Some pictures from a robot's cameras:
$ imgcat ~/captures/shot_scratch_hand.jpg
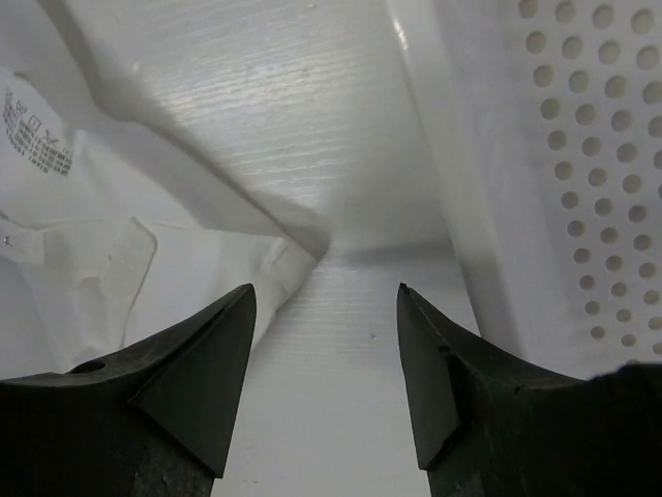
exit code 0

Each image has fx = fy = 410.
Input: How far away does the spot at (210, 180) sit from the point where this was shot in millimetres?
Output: 195 mm.
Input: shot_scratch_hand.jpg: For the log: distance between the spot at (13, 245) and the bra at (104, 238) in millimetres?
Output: 45 mm.
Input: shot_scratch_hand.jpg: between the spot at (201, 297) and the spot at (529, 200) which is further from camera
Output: The spot at (201, 297).
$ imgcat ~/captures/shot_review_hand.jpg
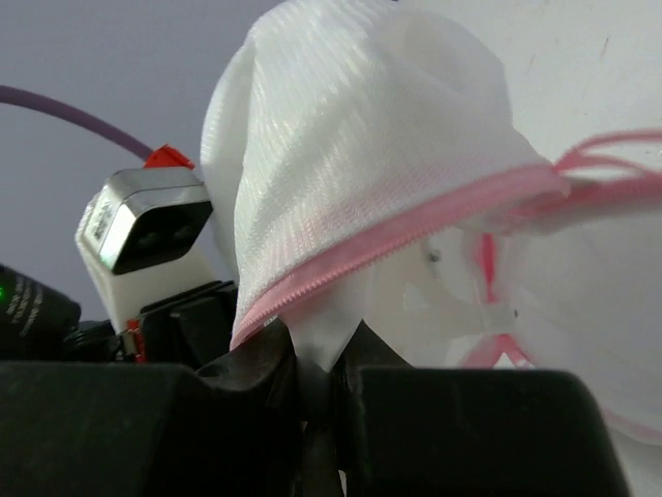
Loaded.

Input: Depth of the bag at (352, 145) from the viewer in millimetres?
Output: 91 mm.
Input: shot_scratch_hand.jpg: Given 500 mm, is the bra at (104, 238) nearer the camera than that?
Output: Yes.
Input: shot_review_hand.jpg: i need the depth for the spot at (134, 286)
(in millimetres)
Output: 179 mm.
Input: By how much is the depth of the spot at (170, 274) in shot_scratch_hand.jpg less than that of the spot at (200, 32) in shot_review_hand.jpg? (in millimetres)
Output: 357 mm.
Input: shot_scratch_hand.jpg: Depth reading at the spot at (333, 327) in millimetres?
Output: 206 mm.
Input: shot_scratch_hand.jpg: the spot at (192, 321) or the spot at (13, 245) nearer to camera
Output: The spot at (192, 321).
